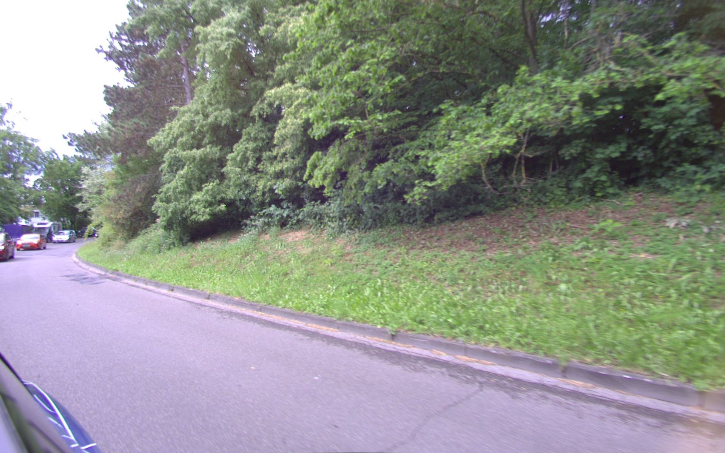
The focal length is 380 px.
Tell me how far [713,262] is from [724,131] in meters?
3.63

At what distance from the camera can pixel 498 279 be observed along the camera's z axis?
595cm

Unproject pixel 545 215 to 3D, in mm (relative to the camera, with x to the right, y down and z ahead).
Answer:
(3956, -194, 7894)

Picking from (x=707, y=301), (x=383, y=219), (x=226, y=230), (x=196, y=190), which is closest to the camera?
(x=707, y=301)

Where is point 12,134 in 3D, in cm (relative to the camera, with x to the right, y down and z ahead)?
(-5305, -1362, 5801)

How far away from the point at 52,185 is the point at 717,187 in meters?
82.8

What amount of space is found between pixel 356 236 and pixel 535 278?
5.10 metres

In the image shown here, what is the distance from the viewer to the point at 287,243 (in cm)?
1155

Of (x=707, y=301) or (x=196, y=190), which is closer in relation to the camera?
(x=707, y=301)

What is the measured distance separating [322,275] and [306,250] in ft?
7.37

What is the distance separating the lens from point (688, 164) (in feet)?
21.3

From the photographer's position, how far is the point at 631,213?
6842 millimetres

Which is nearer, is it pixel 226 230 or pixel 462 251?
pixel 462 251

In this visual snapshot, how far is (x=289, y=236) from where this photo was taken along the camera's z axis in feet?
41.0

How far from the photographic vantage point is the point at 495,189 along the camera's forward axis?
31.1ft

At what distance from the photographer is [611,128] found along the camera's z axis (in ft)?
31.7

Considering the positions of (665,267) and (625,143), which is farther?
(625,143)

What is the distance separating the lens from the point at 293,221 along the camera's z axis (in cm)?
1242

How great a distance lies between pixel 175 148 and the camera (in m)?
15.5

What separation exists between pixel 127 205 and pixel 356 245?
46.4 ft

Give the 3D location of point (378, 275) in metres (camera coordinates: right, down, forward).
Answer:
(0.43, 0.96, 7.36)

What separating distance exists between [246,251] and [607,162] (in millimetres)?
9364

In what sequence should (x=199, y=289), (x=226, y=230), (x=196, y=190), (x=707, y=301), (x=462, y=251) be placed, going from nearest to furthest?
(x=707, y=301), (x=462, y=251), (x=199, y=289), (x=196, y=190), (x=226, y=230)
